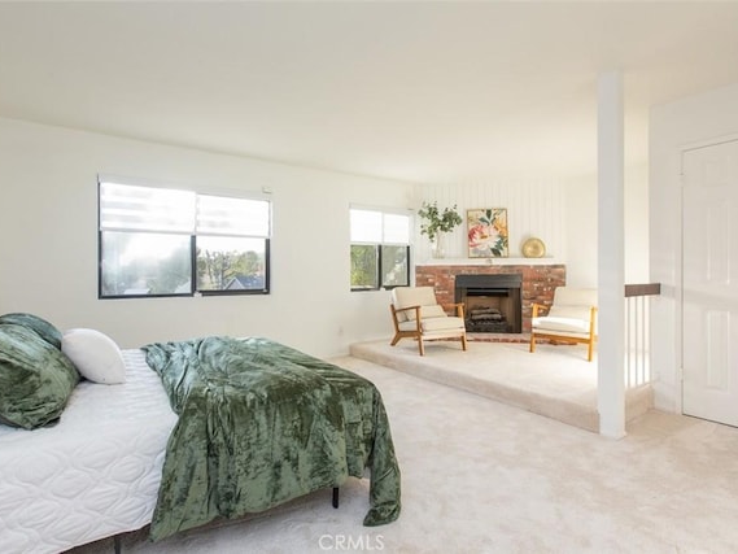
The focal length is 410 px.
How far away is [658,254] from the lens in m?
3.41

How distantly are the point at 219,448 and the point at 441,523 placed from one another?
1051 millimetres

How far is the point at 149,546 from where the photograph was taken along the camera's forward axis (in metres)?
1.69

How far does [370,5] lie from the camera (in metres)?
2.04

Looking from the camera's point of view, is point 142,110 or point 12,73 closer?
point 12,73

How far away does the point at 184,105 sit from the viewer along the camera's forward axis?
316 cm

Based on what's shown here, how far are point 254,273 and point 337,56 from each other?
284 centimetres

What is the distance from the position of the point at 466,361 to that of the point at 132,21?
157 inches

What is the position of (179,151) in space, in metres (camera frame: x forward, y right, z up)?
(4.18, -1.96, 1.30)

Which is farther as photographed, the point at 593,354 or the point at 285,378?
the point at 593,354

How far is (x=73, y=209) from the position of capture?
3.61 metres

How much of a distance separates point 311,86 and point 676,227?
2993 mm

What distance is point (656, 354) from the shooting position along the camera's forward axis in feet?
11.2

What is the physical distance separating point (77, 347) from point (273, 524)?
4.43 ft

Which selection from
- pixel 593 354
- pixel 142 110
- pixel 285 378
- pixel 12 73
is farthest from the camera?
pixel 593 354

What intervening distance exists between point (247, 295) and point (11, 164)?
2.37m

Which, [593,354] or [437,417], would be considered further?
[593,354]

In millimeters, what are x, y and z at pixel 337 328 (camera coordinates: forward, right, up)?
(5402, -417, -684)

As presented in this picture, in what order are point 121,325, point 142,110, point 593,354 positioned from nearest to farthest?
point 142,110 < point 121,325 < point 593,354

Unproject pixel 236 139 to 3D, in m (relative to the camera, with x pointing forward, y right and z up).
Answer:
(3.98, -1.30, 1.34)

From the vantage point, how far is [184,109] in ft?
10.6

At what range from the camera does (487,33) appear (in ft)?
7.56

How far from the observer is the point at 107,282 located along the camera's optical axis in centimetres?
383
